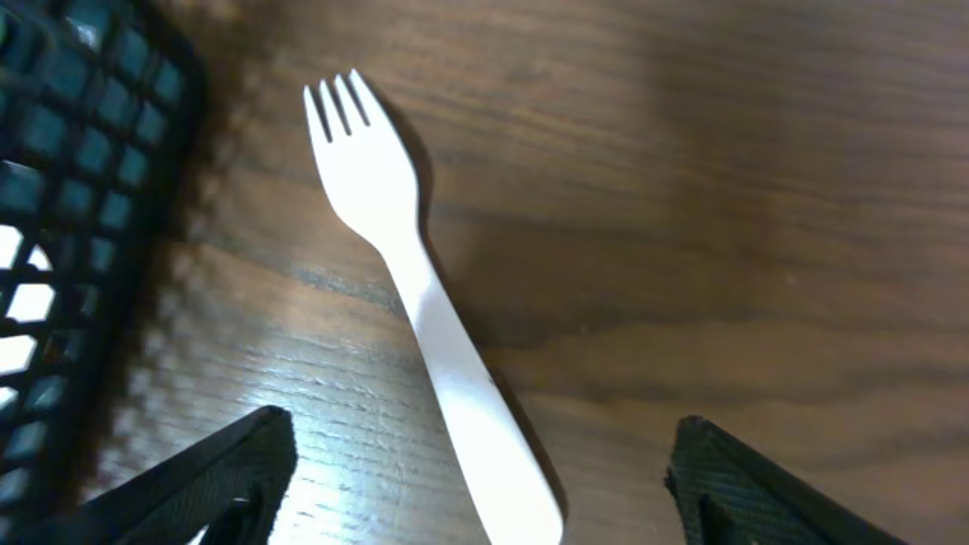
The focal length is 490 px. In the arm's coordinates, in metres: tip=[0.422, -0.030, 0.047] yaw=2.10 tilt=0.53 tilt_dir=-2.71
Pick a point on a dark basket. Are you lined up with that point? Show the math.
Dark basket: pixel (102, 82)
Spot straight below the gripper: (469, 402)
Offset right in the picture ~ -0.083 m
Offset up in the picture ~ 0.076 m
Picture right, in the arm's axes = (cos(yaw), sin(yaw)) = (cos(2.10), sin(2.10)) = (-0.505, 0.863)
Picture up, in the arm's axes = (-sin(yaw), cos(yaw)) = (-0.863, -0.505)
Move = offset right * picture right + offset up * picture up = -0.083 * (-0.505, 0.863) + 0.076 * (-0.863, -0.505) = (-0.024, -0.110) m
Target = tip + move = (0.422, -0.030) + (-0.024, -0.110) = (0.398, -0.140) m
Length of the move = sqrt((-0.024)**2 + (-0.110)**2) = 0.113 m
Lined up (within 0.02 m)? 0.113 >= 0.02, so no
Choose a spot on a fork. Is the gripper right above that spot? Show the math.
Fork: pixel (368, 176)
Spot straight below the gripper: (469, 402)
Offset right in the picture ~ -0.032 m
Offset up in the picture ~ 0.068 m
Picture right, in the arm's axes = (cos(yaw), sin(yaw)) = (cos(2.10), sin(2.10)) = (-0.505, 0.863)
Picture up, in the arm's axes = (-sin(yaw), cos(yaw)) = (-0.863, -0.505)
Move = offset right * picture right + offset up * picture up = -0.032 * (-0.505, 0.863) + 0.068 * (-0.863, -0.505) = (-0.043, -0.062) m
Target = tip + move = (0.422, -0.030) + (-0.043, -0.062) = (0.379, -0.092) m
Length of the move = sqrt((-0.043)**2 + (-0.062)**2) = 0.075 m
Lined up (within 0.02 m)? 0.075 >= 0.02, so no
